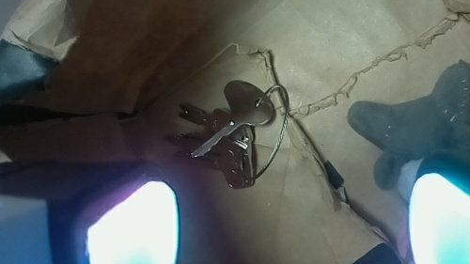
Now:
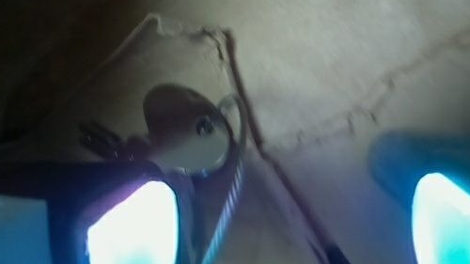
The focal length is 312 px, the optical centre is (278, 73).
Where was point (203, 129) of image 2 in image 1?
[258, 104]
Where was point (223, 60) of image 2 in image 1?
[268, 67]
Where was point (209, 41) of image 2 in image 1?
[260, 57]
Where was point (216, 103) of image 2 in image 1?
[265, 90]
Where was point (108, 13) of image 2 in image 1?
[199, 40]
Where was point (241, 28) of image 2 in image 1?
[277, 50]
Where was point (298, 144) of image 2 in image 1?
[308, 110]
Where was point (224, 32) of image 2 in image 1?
[268, 51]
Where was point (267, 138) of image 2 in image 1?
[292, 108]
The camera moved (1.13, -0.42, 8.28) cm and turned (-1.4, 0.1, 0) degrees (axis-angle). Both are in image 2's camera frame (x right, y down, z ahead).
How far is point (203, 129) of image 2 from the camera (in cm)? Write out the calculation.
Same point in image 1: (258, 104)
Lens distortion: small
With the camera's turn undone = (258, 104) rotated by (1.4, -0.1, 0) degrees = (257, 96)
Parallax in x = 257 - 203 = 54 px
Pixels from centre = 257 - 278 = -21 px
Depth = (focal length · move right - pixels from centre · move ahead) / parallax = (312 · 1.13 - (-21) · 8.28) / 54 = (352.56 - (-173.88)) / 54 = 526.44 / 54 = 9.7 cm
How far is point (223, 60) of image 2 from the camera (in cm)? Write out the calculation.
Same point in image 1: (268, 67)
Lens distortion: small
With the camera's turn undone = (268, 67) rotated by (1.4, -0.1, 0) degrees = (267, 59)
Parallax in x = 267 - 223 = 44 px
Pixels from centre = 267 - 278 = -11 px
Depth = (focal length · move right - pixels from centre · move ahead) / parallax = (312 · 1.13 - (-11) · 8.28) / 44 = (352.56 - (-91.08)) / 44 = 443.64 / 44 = 10.1 cm
